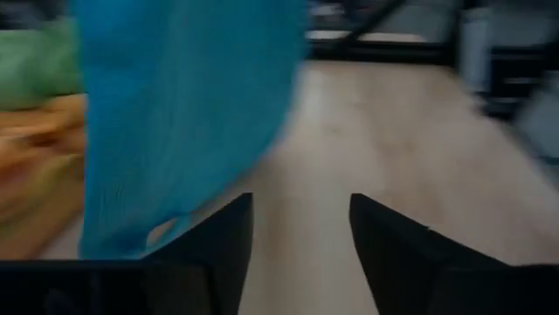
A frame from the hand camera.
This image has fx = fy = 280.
Query: Distance from the surface at (x=64, y=30) to the surface at (x=404, y=263)? Answer in inches. Digits only.
Result: 14.3
Query: What's the distance from my viewpoint to the surface at (x=353, y=278)? Answer in inches. Digits only.
Result: 9.4
Query: Report the depth value at the surface at (x=241, y=239). Answer in inches. Digits only.
Result: 3.2
Query: Is it the surface at (x=328, y=274) or the surface at (x=404, y=263) that's farther from the camera?
Result: surface at (x=328, y=274)
Query: how far between the surface at (x=353, y=278) and the surface at (x=328, y=274)
Answer in inches. Digits only.
Result: 0.8
Query: i need the depth for the surface at (x=348, y=86)
Answer in inches. Digits only.
Result: 19.7
Query: Guess how far the surface at (x=64, y=30) is from the lens. Answer in inches. Digits only.
Result: 11.1
